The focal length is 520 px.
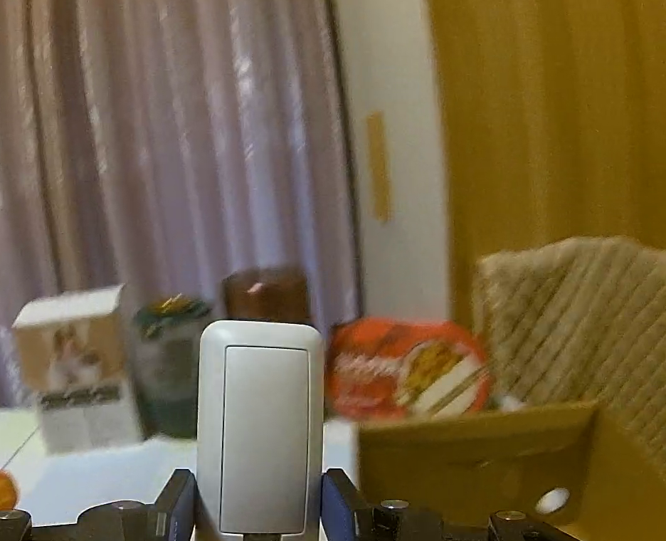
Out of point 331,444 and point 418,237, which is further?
point 418,237

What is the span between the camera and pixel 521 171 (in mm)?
706

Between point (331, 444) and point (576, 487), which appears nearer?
point (576, 487)

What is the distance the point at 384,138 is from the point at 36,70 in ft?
3.362

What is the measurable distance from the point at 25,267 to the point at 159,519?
5.307 feet

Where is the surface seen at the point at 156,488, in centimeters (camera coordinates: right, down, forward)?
(-19.0, 23.5, 52.1)

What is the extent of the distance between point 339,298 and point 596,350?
0.944 meters

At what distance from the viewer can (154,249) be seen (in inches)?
58.92

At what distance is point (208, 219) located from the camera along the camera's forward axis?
147.1 centimetres

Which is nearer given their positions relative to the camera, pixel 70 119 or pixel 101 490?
pixel 101 490

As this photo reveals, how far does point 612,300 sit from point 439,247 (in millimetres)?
269

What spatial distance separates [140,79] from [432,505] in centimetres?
139.1

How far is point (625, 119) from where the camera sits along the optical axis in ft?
2.324

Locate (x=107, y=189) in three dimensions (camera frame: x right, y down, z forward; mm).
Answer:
(-623, -244, 1401)

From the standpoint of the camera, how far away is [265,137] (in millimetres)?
1437

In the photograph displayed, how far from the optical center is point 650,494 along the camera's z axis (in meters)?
0.299

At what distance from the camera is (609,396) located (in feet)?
2.326

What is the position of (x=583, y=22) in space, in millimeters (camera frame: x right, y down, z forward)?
(379, -379, 672)

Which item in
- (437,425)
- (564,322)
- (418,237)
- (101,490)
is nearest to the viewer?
(437,425)

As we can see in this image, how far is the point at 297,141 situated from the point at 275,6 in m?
0.410

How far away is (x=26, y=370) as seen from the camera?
557 millimetres

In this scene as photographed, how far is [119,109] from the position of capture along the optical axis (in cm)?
139.9

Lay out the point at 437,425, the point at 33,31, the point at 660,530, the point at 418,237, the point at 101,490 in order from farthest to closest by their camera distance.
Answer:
the point at 33,31 → the point at 418,237 → the point at 101,490 → the point at 437,425 → the point at 660,530
